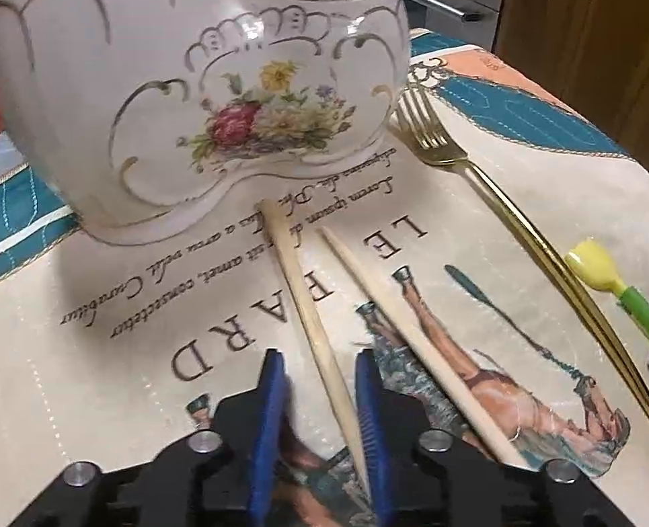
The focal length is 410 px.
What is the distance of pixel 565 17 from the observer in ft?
1.660

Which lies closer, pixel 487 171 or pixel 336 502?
pixel 336 502

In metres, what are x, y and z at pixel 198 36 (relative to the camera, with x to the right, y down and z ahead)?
(-0.038, -0.069, 0.109)

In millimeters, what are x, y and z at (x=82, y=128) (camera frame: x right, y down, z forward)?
(-72, -40, 104)

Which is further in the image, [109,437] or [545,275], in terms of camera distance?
[545,275]

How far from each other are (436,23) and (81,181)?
34.72 inches

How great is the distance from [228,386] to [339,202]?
3.55 inches

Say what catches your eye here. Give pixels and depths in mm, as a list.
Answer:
- gold fork (537, 241): 160 mm
- printed placemat (53, 362): 124 mm
- white floral ceramic double holder (161, 87): 108 mm

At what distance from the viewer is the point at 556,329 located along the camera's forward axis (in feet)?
0.450

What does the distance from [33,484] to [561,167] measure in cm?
27.8

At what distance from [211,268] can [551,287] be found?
13.5 cm

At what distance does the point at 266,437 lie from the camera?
3.28 inches

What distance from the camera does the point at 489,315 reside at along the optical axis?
0.466 ft

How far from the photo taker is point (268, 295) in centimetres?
14.6

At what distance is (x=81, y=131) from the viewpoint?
10.4cm

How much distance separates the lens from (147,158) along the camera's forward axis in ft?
0.404

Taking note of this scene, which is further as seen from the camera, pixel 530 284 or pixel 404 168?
pixel 404 168

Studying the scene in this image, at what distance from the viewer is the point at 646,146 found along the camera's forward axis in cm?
48.5
